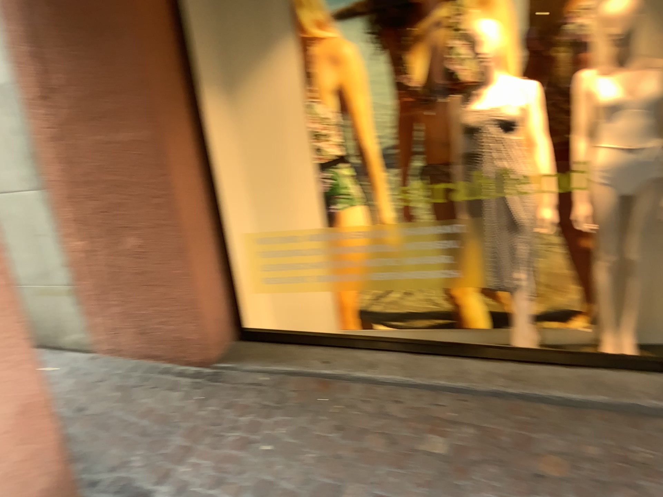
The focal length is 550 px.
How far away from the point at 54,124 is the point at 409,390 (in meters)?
1.97

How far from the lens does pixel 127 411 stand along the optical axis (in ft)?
7.93

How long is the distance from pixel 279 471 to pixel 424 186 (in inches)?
68.6

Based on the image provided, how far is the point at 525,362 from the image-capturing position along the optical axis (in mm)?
2455

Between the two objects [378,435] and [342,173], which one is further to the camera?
[342,173]

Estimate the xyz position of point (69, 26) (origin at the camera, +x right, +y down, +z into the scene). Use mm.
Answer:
(-1066, -929, 2287)

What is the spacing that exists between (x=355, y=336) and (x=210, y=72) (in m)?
1.73

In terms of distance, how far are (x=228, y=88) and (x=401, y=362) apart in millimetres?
1887

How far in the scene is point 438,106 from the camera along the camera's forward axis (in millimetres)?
2879

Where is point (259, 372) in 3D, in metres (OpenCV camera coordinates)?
(-0.32, 0.60, 2.63)

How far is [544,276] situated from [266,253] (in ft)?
5.14

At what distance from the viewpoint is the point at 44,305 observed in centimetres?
285

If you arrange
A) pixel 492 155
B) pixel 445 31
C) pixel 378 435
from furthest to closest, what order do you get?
pixel 445 31
pixel 492 155
pixel 378 435

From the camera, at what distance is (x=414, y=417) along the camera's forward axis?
226 centimetres

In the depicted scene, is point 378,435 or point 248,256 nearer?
point 378,435

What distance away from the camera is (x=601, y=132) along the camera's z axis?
8.25 ft

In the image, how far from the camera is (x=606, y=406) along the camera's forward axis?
2.23 m

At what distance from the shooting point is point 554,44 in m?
2.71

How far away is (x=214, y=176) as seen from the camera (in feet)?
10.9

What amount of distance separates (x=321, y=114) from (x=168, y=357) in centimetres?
156

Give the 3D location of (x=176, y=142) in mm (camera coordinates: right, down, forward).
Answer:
(-704, -501, 2582)

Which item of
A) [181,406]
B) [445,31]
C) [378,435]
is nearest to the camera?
[378,435]

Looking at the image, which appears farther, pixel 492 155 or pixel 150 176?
pixel 492 155
